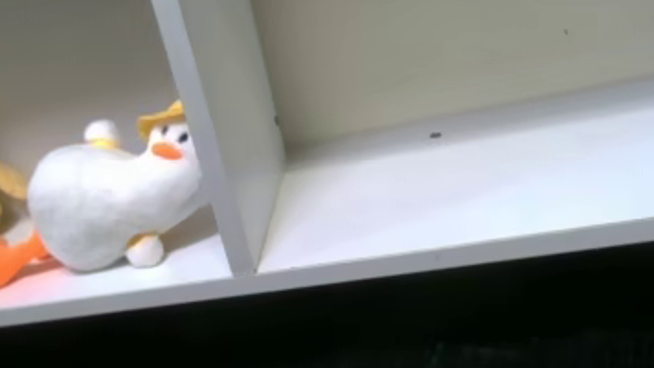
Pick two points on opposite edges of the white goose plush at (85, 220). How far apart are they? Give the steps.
Physical size ≈ 7.5 cm
Endpoints: (67, 145), (97, 267)
Size in the image = √((97 - 67)² + (267 - 145)²) = 126 px
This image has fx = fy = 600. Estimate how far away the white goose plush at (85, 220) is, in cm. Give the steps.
Distance from the camera = focal length × physical size / size in the image = 600 × 7.5 / 126 = 35.7 cm
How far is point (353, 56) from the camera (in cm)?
44.4
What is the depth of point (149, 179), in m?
0.342
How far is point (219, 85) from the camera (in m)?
0.311
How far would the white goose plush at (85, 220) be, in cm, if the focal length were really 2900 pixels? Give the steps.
Distance from the camera = focal length × physical size / size in the image = 2900 × 7.5 / 126 = 172.6 cm
